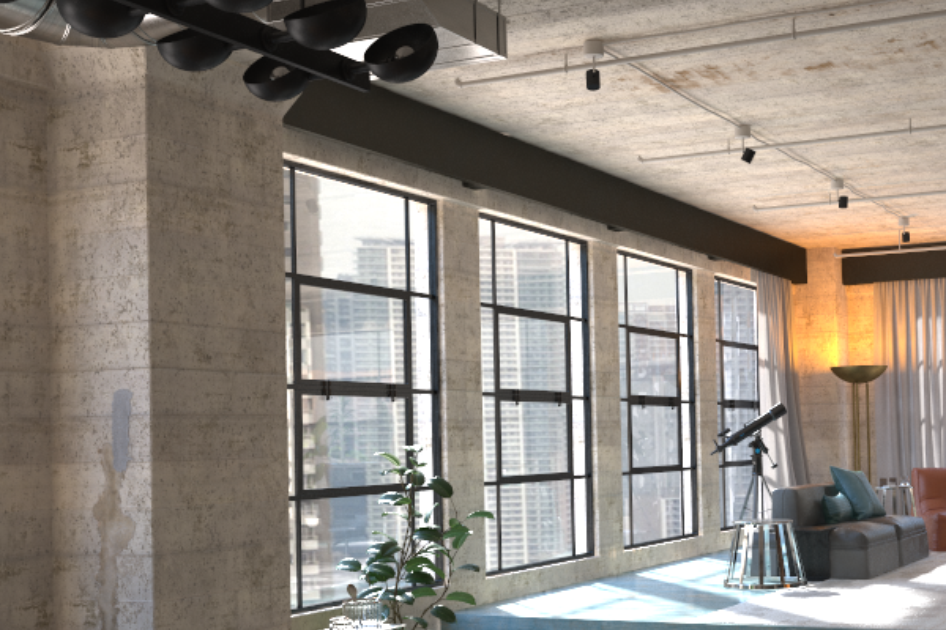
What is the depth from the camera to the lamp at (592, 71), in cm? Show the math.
Edges: (593, 37), (593, 91)
Physical span parallel to the image plane ≈ 28.4 cm
Span in pixels = 91 - 37 = 54 px
Focal length ≈ 1400 px
Depth = focal length × physical span / span in pixels = 1400 × 28.4 / 54 = 736.3 cm
